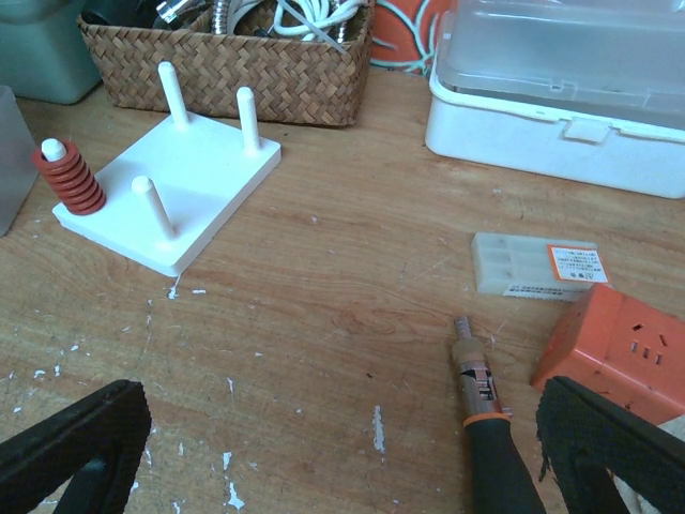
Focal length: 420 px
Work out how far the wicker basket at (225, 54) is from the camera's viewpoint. 36.9 cm from the camera.
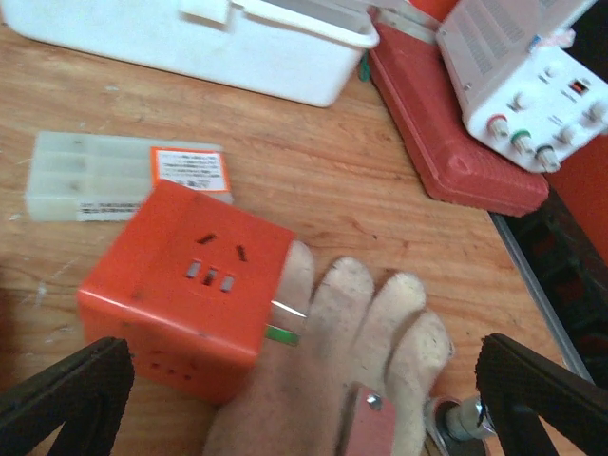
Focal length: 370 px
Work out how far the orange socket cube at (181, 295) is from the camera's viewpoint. 11.9 cm from the camera.
